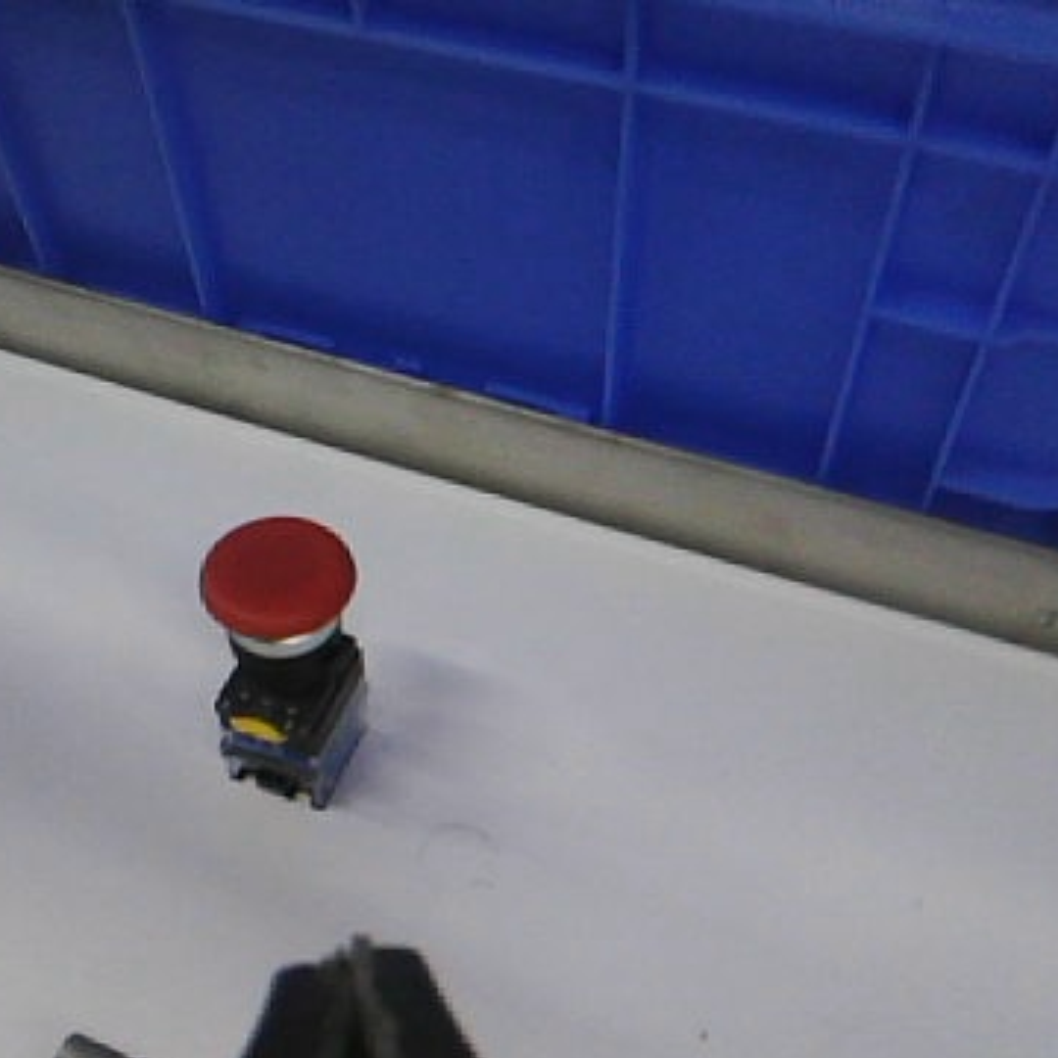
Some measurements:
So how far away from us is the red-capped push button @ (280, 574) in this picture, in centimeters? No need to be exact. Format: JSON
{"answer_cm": 35}

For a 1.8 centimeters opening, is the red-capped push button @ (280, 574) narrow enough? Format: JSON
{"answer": false}

